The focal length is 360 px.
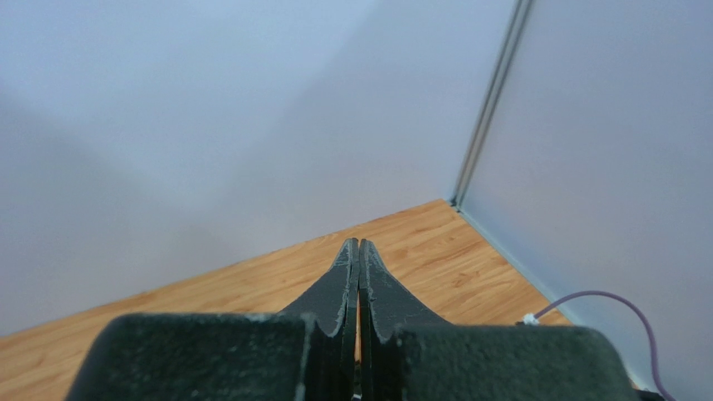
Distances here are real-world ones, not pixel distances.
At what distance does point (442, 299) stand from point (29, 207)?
79.3 cm

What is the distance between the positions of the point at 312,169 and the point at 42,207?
470 mm

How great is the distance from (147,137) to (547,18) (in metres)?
0.811

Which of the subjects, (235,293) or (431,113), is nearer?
(235,293)

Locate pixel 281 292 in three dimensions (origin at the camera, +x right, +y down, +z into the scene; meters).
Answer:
(-0.180, 0.200, 0.815)

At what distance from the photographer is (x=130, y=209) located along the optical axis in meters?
0.648

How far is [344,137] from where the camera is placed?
2.582 ft

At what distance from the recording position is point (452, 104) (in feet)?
2.906

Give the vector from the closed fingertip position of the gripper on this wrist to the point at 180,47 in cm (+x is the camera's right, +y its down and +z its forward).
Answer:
(-26.5, -24.9, 37.7)

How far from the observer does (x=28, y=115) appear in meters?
0.490

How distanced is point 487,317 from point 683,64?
589 millimetres

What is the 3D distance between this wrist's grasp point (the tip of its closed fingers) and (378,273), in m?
0.045

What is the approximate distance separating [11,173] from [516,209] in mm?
1025

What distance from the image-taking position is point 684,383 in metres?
0.706

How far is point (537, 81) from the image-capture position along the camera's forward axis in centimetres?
81.6

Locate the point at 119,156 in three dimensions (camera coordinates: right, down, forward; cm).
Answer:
(-39.3, -7.7, 58.2)

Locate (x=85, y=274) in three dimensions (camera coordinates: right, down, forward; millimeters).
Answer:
(-530, 137, 687)

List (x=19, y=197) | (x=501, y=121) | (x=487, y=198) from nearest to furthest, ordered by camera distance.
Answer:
(x=19, y=197), (x=501, y=121), (x=487, y=198)

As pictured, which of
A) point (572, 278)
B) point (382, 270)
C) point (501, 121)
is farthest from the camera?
point (501, 121)

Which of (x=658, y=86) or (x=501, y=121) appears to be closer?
(x=658, y=86)

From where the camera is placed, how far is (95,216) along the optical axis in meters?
0.625

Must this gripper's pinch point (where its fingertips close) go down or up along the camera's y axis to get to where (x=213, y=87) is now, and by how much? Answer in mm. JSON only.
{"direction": "up", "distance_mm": 209}

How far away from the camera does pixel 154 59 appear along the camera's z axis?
51.9 cm

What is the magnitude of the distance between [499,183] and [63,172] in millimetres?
948

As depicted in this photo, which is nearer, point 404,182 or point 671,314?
point 671,314

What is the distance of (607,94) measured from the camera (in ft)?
2.274

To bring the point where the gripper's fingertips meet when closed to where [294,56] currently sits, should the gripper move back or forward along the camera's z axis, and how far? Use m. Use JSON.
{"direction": "forward", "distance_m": 0.471}
